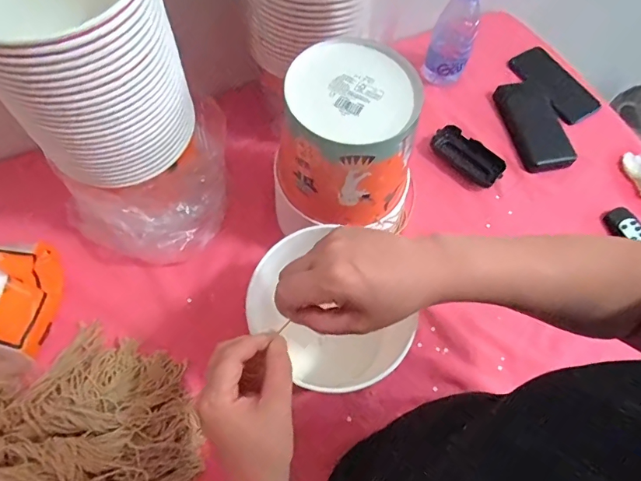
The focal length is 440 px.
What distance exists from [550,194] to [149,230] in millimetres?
552

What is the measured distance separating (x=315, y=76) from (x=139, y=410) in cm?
37.5

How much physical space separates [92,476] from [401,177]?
16.23 inches

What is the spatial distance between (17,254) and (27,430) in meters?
0.211

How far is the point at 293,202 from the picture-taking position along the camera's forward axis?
502mm

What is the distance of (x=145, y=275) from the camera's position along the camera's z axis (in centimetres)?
56.9

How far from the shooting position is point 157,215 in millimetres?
516

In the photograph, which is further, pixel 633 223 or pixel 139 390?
pixel 633 223

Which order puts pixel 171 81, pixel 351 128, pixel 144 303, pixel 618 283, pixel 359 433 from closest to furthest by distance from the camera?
pixel 618 283 < pixel 351 128 < pixel 171 81 < pixel 359 433 < pixel 144 303

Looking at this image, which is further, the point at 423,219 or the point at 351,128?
the point at 423,219

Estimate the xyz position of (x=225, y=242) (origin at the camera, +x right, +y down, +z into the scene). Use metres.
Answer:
(-0.127, 0.003, 0.589)

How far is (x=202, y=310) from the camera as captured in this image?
54.2cm

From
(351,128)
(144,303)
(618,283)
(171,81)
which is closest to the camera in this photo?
(618,283)

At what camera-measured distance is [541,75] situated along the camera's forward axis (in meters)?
0.704

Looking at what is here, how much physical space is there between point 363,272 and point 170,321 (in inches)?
13.35

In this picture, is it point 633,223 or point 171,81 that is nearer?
point 171,81

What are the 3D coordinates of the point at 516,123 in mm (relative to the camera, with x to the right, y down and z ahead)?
(320, -192, 720)

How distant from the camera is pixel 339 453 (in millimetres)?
494

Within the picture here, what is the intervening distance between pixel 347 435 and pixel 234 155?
0.394m

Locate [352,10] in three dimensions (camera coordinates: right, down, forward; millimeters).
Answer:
(32, -230, 440)

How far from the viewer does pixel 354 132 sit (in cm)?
40.1

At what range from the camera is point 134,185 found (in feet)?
1.590

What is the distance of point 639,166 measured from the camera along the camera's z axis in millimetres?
647
